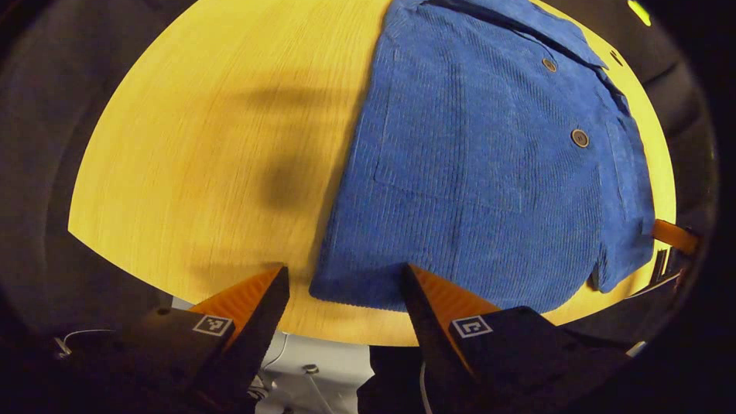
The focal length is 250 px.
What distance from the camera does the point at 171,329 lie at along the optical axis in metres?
0.060

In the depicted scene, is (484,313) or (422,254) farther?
(422,254)

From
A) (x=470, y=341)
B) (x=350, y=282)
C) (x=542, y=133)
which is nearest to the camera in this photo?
(x=470, y=341)

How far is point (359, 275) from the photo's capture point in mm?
150

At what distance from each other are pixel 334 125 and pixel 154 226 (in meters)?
0.177

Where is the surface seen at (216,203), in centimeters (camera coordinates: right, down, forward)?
(-10.9, -0.1, 15.5)

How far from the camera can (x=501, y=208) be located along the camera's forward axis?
0.532 feet

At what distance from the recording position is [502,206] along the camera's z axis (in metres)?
0.162

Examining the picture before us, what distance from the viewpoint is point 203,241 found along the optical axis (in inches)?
5.94

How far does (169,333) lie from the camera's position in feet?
0.185

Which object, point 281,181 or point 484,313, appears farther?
point 281,181

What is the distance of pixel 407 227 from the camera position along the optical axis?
156 millimetres

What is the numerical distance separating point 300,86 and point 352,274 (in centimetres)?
16.4

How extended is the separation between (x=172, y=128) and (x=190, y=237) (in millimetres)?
115

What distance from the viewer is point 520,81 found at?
18.2 cm

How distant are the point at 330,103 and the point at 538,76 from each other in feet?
0.742

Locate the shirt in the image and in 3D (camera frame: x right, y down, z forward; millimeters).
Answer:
[484, 149], at (89, -47, 168)

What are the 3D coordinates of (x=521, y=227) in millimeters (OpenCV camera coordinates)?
(116, 20, 161)
